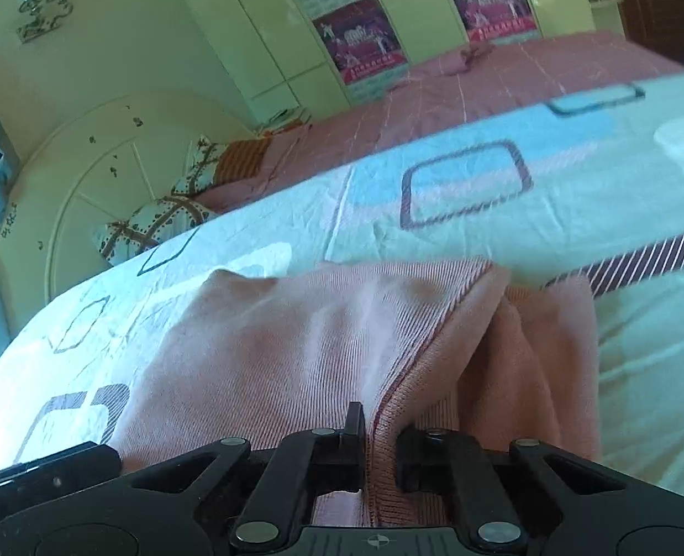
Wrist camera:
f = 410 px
Q: Which lies at a shorter distance from the camera: the spot at <562, 313> or the spot at <329, 210>? Tell me briefly.
A: The spot at <562, 313>, by the look of it.
Q: Report the point-to-point distance between the spot at <463, 95> and the spot at <296, 460>. A rough figure will do. Tell me briefly.
A: It comes to 1337 millimetres.
Q: Range to the spot at <285, 515>? A rough figure will do. Tell me briefly.
A: Around 59 millimetres.
Q: From where the camera stands, is the spot at <136, 104> or the spot at <272, 121> closer? Tell me briefly.
A: The spot at <136, 104> is closer to the camera.
